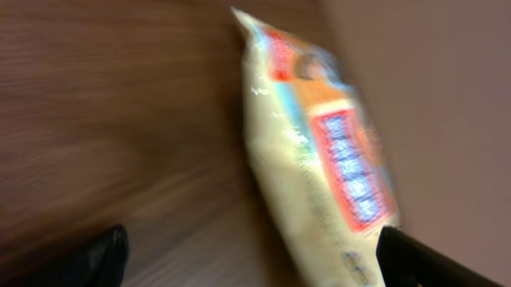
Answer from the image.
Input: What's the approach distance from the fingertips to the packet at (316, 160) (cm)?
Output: approx. 6.2 centimeters
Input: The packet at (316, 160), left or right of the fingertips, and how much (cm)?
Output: right 3.7 centimeters
